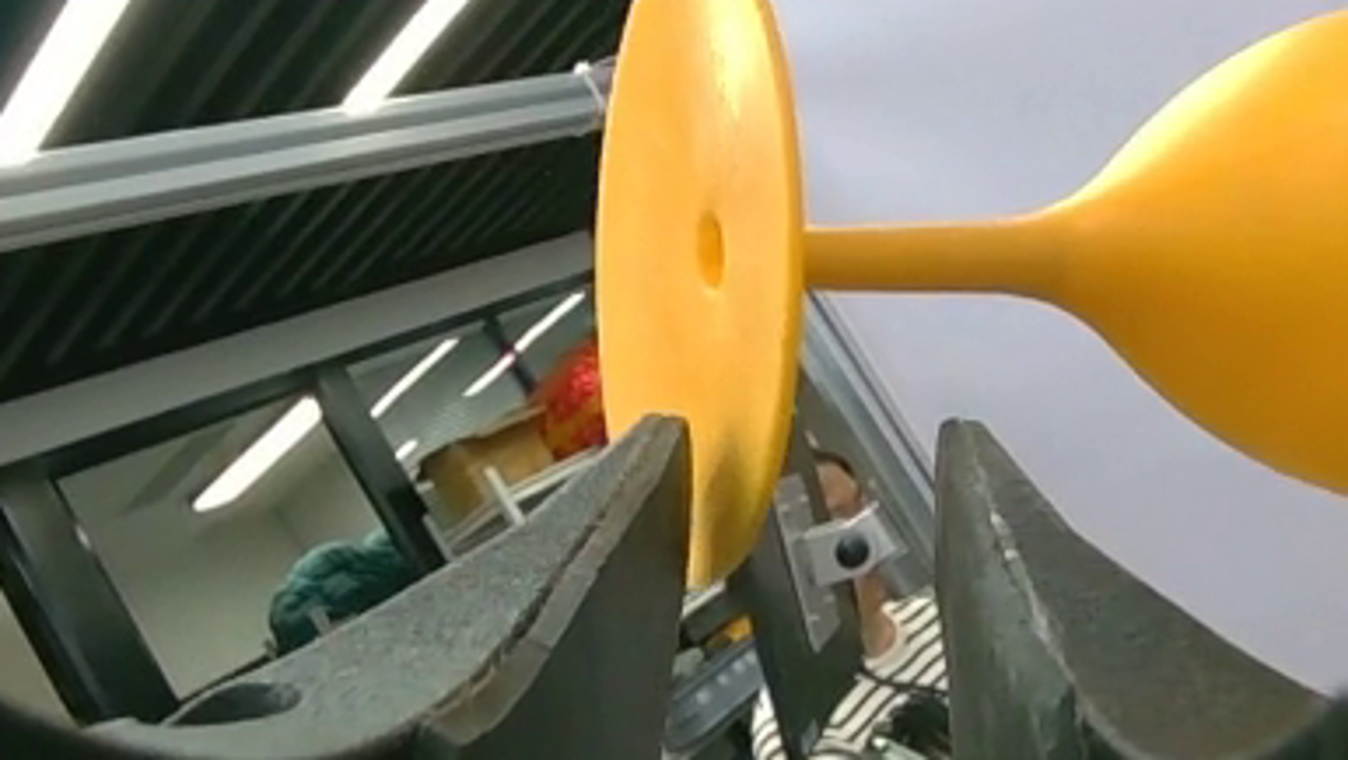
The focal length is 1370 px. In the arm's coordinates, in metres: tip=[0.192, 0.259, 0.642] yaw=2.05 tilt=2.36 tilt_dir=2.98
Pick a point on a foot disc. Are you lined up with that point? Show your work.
Foot disc: pixel (698, 267)
Where the gripper would land if it went straight down: (809, 453)
Offset right in the image ~ -0.001 m
Offset up in the image ~ 0.009 m
Image right, in the arm's axes = (cos(yaw), sin(yaw)) = (cos(2.05), sin(2.05)) = (-0.461, 0.887)
Image up, in the arm's axes = (-sin(yaw), cos(yaw)) = (-0.887, -0.461)
Move = offset right * image right + offset up * image up = -0.001 * (-0.461, 0.887) + 0.009 * (-0.887, -0.461) = (-0.008, -0.005) m
Target = tip + move = (0.192, 0.259) + (-0.008, -0.005) = (0.184, 0.254) m
Distance to move = sqrt((-0.008)**2 + (-0.005)**2) = 0.009 m
Lined up (within 0.02 m)? 0.009 < 0.02, so yes
